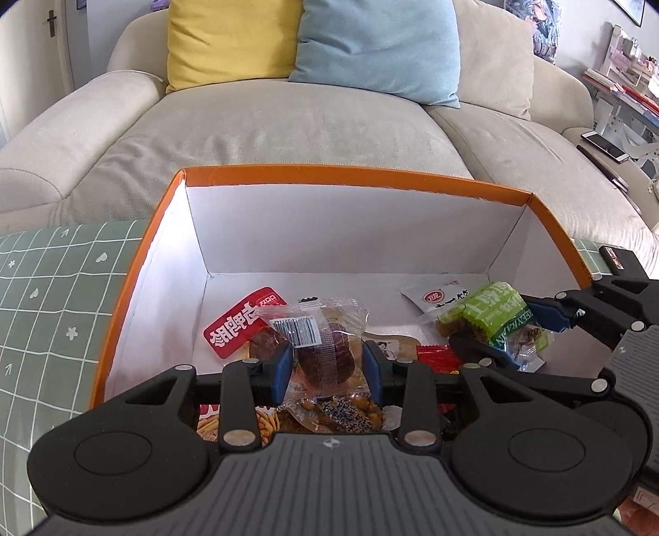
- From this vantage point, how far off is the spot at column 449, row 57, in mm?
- ~618 mm.
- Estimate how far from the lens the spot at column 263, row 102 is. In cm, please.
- ~54.7 cm.
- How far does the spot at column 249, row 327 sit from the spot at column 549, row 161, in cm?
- ~74.4 cm.
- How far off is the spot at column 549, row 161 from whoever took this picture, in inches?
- ~22.2 in.
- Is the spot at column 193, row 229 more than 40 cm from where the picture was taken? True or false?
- False.
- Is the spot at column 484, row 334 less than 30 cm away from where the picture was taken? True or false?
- True.
